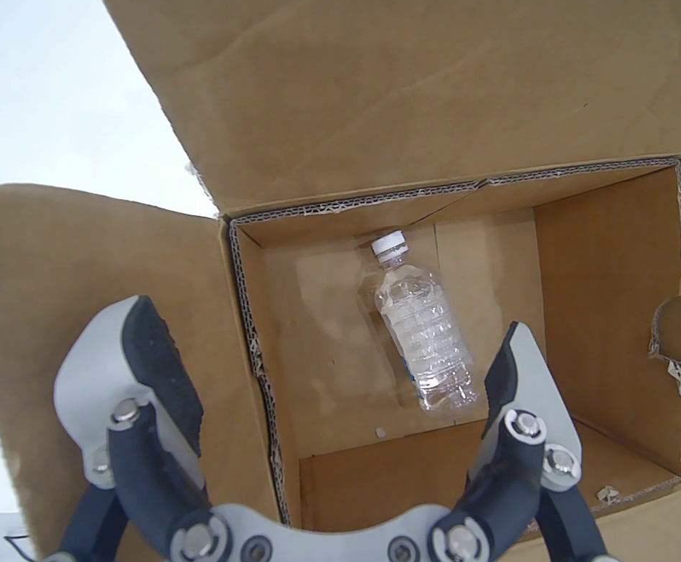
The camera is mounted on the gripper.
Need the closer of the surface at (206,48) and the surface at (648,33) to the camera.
surface at (206,48)
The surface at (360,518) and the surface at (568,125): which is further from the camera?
surface at (360,518)
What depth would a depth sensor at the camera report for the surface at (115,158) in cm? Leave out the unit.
32.4
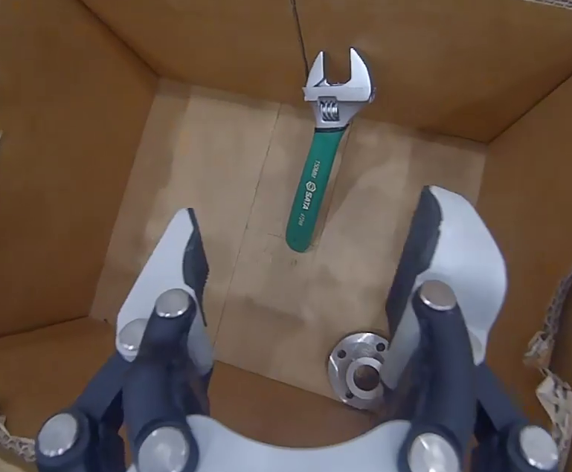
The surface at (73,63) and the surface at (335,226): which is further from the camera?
surface at (335,226)
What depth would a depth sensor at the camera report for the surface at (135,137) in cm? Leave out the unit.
30.2
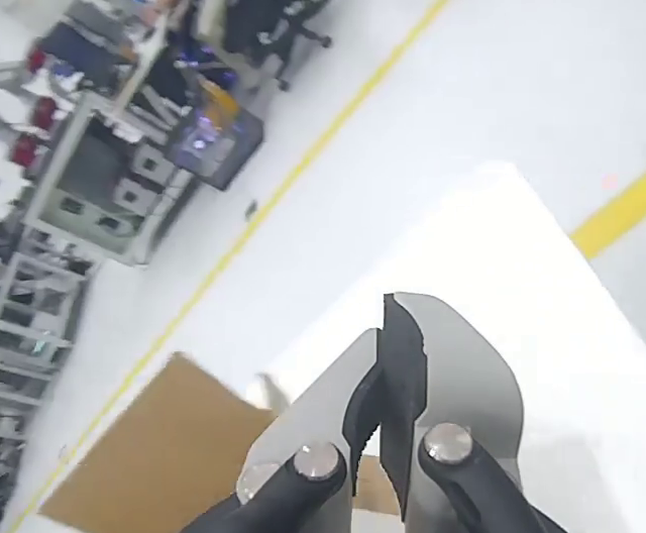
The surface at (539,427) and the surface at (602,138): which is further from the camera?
surface at (602,138)
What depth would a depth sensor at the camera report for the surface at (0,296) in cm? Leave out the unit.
494.7
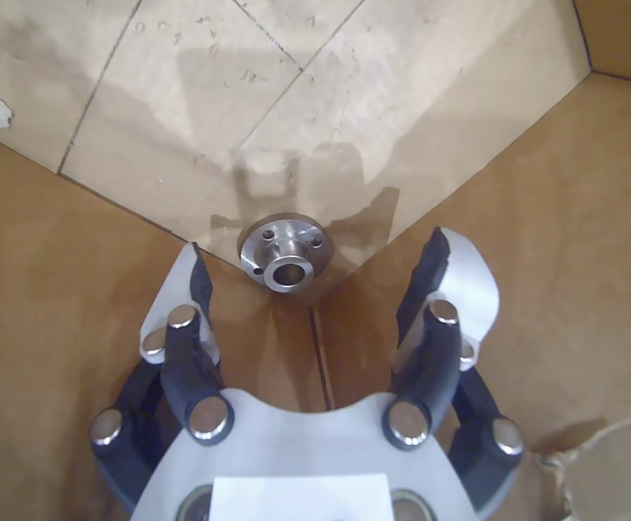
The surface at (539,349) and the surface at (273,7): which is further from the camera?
surface at (539,349)
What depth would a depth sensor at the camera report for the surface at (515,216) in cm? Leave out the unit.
13.8
